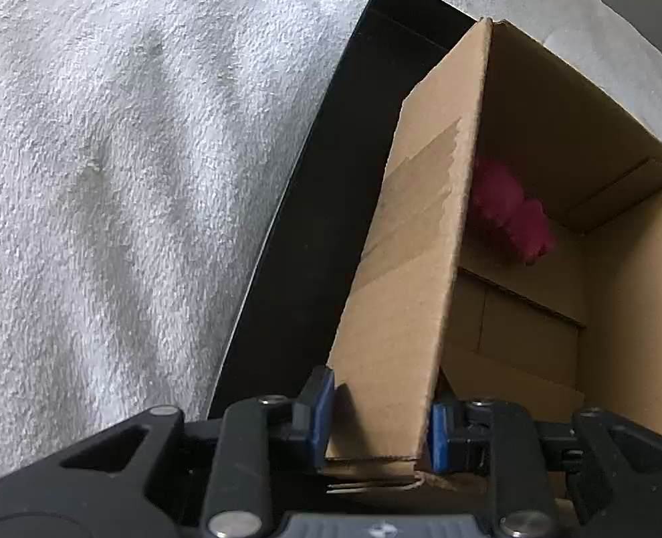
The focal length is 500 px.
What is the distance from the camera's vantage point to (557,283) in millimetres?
250

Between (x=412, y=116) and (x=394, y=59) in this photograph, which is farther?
(x=394, y=59)

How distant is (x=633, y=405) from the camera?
19.1 centimetres

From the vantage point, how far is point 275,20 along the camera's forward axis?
0.903 feet

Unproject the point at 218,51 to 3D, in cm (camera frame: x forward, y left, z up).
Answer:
(24.4, 6.2, 11.4)

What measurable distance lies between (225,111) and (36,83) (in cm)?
9.8

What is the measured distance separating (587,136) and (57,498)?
0.246 metres

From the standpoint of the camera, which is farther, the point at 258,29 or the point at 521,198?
the point at 258,29

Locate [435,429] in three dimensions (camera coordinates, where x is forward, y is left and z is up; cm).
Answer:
(10.6, -2.3, -3.6)

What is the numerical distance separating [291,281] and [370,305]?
49 millimetres

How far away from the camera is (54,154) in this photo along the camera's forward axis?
0.192 meters

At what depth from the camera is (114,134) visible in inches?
8.14

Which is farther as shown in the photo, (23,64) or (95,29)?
(95,29)

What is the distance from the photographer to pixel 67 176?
19.2 centimetres

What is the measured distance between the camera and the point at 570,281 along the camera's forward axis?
10.03 inches

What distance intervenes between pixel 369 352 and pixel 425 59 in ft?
0.737

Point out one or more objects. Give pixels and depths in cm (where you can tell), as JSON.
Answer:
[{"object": "open cardboard box", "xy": [642, 295], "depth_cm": 21.4}, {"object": "black tray", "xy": [288, 228]}]

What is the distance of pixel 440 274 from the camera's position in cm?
13.5
